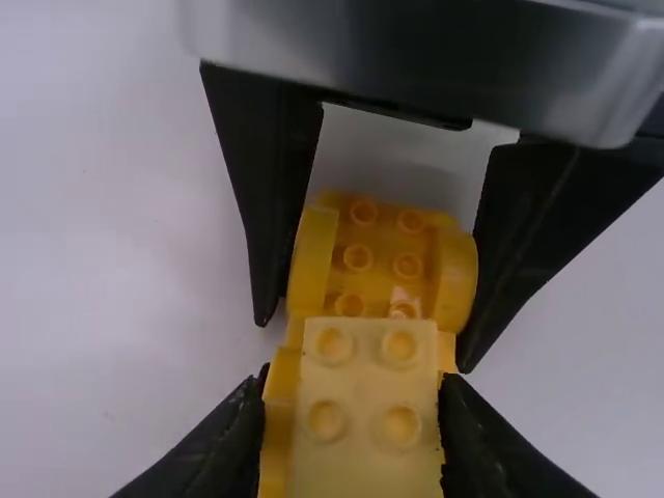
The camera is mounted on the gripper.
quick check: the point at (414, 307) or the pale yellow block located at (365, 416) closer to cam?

pale yellow block located at (365, 416)

